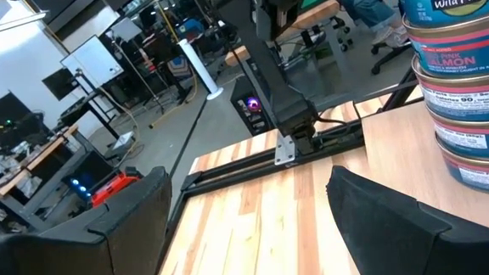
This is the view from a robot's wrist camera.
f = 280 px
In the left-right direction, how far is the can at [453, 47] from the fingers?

Right 143 mm.

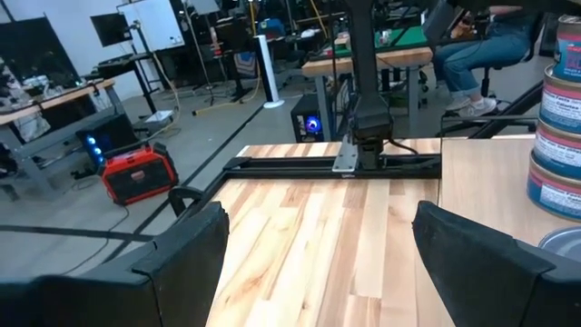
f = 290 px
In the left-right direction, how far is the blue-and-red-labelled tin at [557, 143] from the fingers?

Right 218 mm.

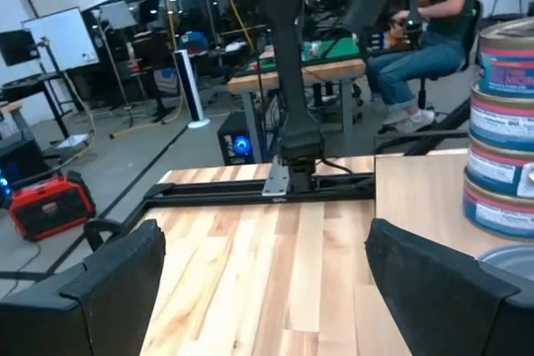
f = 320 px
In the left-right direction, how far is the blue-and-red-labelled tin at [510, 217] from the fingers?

Right 222 mm.

